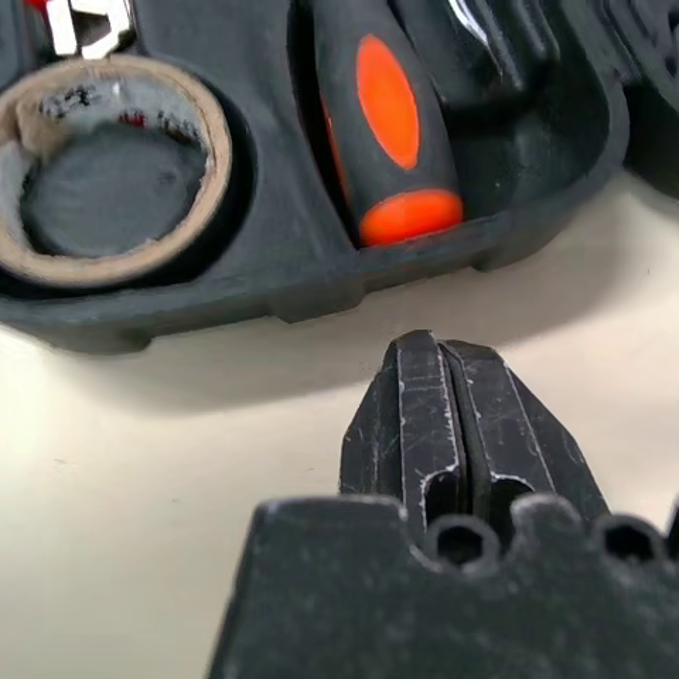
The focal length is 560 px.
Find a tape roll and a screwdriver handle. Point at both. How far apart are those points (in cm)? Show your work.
Tape roll: pixel (95, 169), depth ~ 11.6 cm
Screwdriver handle: pixel (375, 119), depth ~ 11.4 cm
Difference across the image ~ 6.0 cm
Depth difference = 11.6 - 11.4 = 0.2 cm
Total distance = sqrt(difference across the image**2 + depth difference**2) = sqrt(6.0**2 + 0.2**2) = 6.0 cm
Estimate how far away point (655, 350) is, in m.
0.129
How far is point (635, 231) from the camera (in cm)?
14.0
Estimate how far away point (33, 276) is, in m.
0.105
